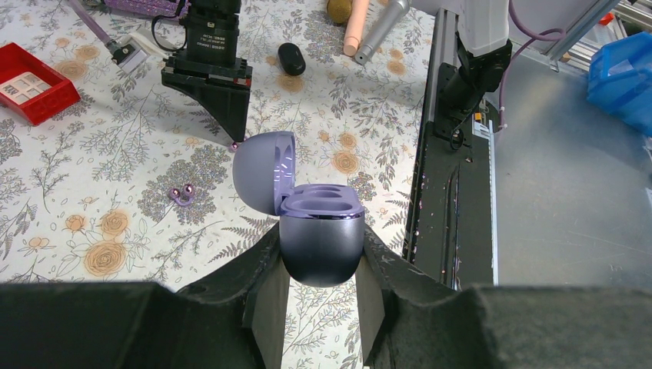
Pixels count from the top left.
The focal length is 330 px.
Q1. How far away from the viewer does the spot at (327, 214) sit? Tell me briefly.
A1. Looking through the camera, the spot at (327, 214) is about 95 mm away.

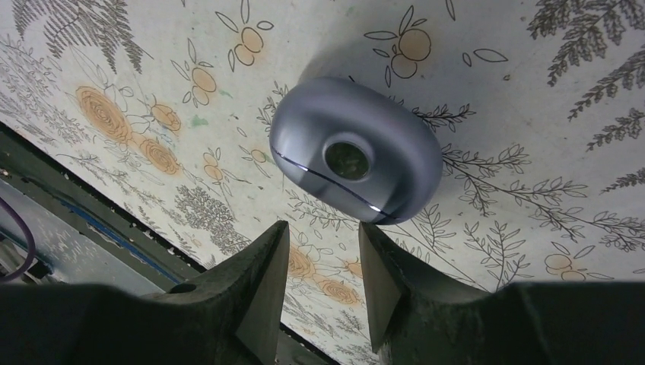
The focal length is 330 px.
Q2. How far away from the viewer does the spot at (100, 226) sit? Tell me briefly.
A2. Looking through the camera, the spot at (100, 226) is about 341 mm away.

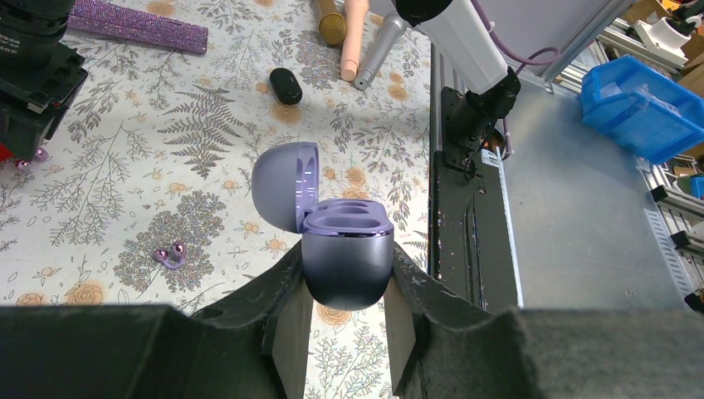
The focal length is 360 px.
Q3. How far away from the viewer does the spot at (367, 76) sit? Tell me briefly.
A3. Looking through the camera, the spot at (367, 76) is about 597 mm away.

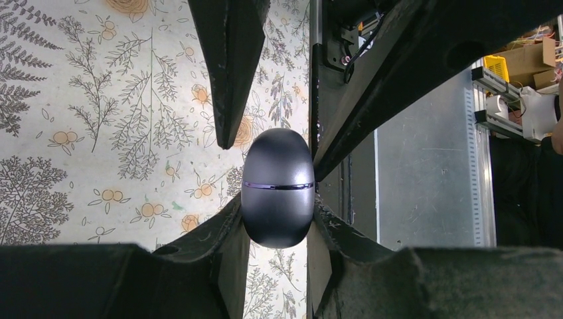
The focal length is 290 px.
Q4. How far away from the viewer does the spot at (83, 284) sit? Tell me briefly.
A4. Looking through the camera, the spot at (83, 284) is about 31 mm away.

